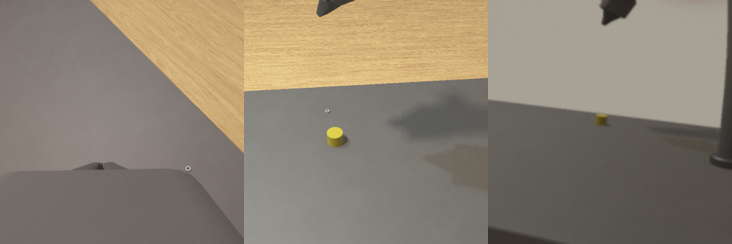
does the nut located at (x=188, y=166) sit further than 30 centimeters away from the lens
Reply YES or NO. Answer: YES
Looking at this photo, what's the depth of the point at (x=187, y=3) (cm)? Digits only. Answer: 174.0
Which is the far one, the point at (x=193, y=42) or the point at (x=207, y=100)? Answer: point at (x=193, y=42)
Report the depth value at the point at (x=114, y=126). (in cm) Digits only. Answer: 52.2
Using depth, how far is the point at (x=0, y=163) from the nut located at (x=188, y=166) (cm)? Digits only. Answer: 45.8
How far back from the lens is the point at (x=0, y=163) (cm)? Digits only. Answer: 52.6
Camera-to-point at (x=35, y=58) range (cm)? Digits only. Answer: 67.1
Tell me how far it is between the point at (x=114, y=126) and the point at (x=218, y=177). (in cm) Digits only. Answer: 26.0
